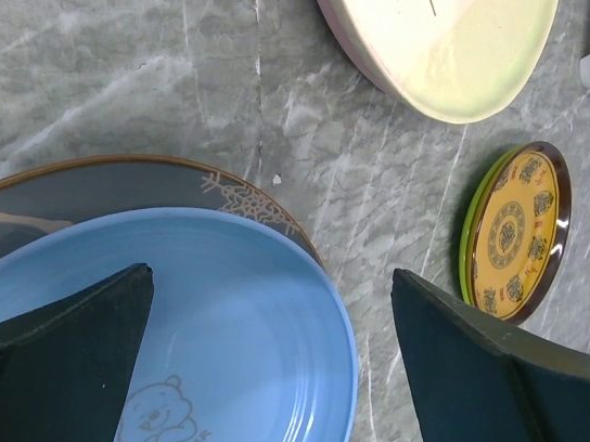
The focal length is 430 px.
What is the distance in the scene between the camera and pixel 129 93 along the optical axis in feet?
0.566

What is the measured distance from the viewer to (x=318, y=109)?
0.228 meters

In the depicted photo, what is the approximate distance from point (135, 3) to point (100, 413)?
15.0 centimetres

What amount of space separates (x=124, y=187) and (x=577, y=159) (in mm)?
431

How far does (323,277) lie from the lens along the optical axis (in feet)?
0.646

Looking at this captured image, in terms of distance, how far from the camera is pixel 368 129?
25.1 cm

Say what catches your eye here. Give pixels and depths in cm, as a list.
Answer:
- dark grey plate (105, 185): 15.2 cm
- blue plate (214, 332): 19.4 cm

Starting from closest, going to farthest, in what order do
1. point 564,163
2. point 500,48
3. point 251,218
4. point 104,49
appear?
point 104,49
point 251,218
point 500,48
point 564,163

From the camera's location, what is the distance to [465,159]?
311mm

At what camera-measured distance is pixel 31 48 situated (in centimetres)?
15.1

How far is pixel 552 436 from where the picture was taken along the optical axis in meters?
0.060

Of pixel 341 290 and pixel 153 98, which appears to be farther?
pixel 341 290

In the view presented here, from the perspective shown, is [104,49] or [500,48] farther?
[500,48]

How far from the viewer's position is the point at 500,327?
0.303ft

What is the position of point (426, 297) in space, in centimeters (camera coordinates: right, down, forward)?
(3.5, 2.0, 11.3)

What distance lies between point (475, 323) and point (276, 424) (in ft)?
0.530

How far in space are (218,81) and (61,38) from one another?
0.065 m

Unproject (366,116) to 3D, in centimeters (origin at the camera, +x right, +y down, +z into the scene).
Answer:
(4.1, -6.1, 24.8)
